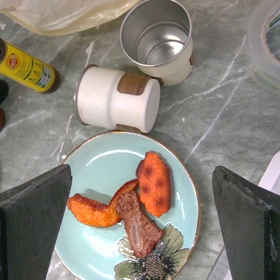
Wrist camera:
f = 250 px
Measured from the camera, pixel column 1, row 119 sits behind pixel column 138, row 233 by 98 mm.
From the viewpoint of this photo, the blue plate at column 98, row 166 is 340 mm away.
For pixel column 115, row 151 versus pixel column 260, row 21, closer to the camera is pixel column 260, row 21.
